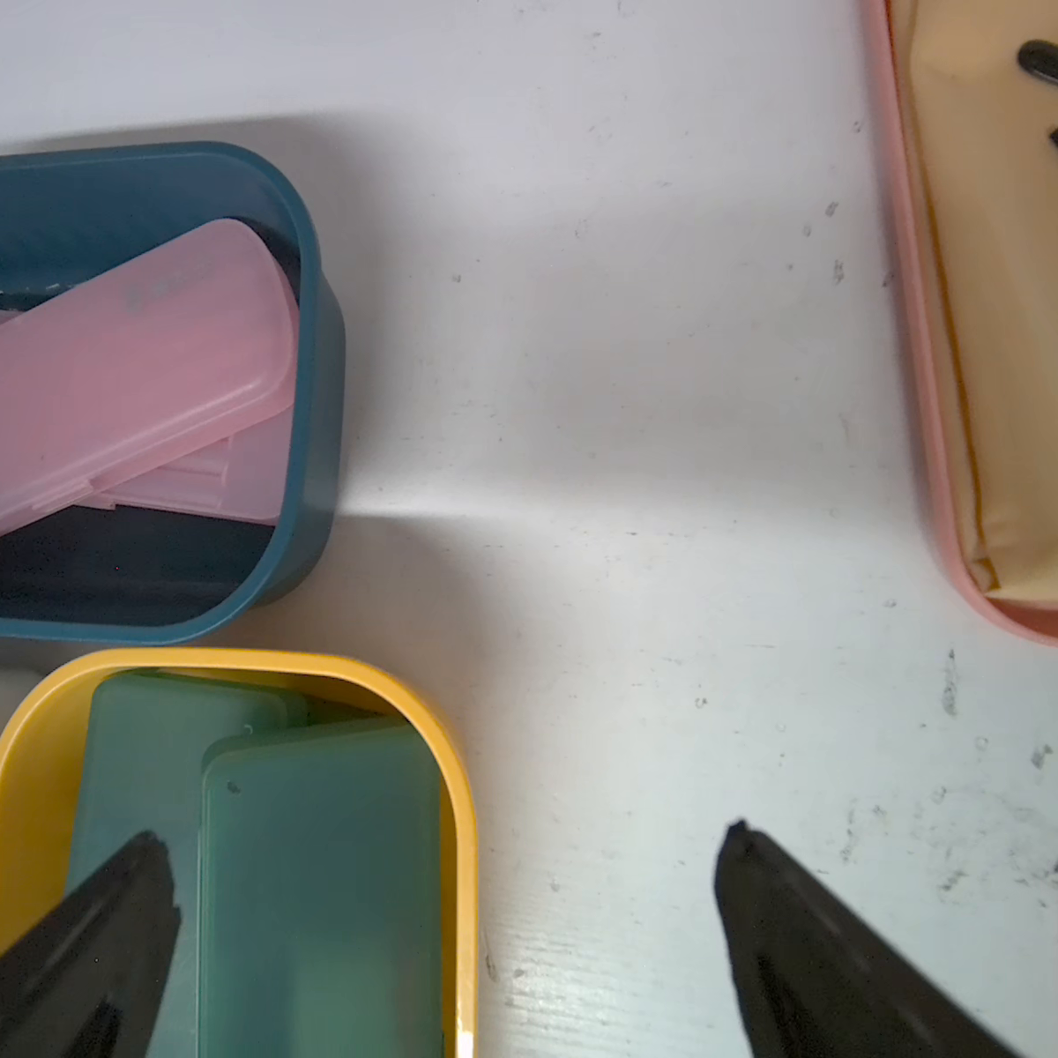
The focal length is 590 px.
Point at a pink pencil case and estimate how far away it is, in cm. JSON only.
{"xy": [91, 391], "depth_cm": 23.6}
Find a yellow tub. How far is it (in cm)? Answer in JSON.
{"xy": [26, 821], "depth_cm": 20.0}
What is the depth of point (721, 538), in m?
0.228
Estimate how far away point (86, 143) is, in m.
0.299
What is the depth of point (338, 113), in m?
0.277
